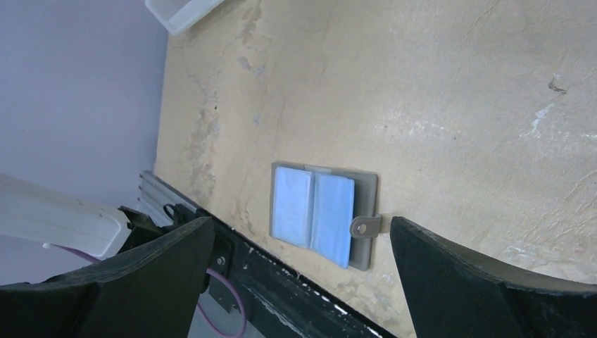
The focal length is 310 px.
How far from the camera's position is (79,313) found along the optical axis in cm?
6.0

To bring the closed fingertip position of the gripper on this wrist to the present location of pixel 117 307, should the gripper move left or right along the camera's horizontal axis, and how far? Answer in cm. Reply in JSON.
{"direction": "left", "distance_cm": 4.3}

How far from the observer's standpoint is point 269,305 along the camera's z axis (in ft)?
1.410

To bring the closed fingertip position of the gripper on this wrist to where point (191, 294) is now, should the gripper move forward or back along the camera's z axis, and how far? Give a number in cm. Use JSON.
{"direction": "back", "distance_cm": 3.0}

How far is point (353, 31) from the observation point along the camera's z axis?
13.22 inches

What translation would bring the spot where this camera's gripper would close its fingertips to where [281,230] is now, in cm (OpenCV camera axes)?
(-2.7, 4.9, 25.2)

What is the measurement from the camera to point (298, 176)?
0.380 meters

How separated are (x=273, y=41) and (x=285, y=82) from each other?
0.212 ft

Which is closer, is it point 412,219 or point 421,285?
point 421,285

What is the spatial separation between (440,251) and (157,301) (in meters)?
0.088

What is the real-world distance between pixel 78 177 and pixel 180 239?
68.6 cm

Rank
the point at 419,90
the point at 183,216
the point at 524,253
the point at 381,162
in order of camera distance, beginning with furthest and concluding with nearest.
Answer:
the point at 183,216
the point at 381,162
the point at 419,90
the point at 524,253

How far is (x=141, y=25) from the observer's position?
637mm

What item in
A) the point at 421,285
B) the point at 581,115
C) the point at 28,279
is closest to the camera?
the point at 421,285

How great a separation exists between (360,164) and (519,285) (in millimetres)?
270

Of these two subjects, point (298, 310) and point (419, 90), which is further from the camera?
point (298, 310)

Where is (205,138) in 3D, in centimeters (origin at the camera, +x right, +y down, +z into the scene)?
(-17.6, -6.2, 54.6)

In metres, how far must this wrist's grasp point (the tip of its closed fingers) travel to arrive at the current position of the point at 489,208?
0.185

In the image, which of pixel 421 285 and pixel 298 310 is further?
pixel 298 310

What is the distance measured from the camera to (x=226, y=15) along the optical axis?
0.497m

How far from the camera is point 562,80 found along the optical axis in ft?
0.715

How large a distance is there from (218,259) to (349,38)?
14.90 inches

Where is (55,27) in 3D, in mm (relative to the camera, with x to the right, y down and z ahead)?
(-447, -261, 542)

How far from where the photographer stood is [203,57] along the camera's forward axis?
0.546m

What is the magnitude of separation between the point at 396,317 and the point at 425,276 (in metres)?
0.237

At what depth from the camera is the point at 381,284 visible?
31.9cm

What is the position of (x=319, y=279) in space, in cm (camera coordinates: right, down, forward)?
(1.9, 13.1, 37.5)
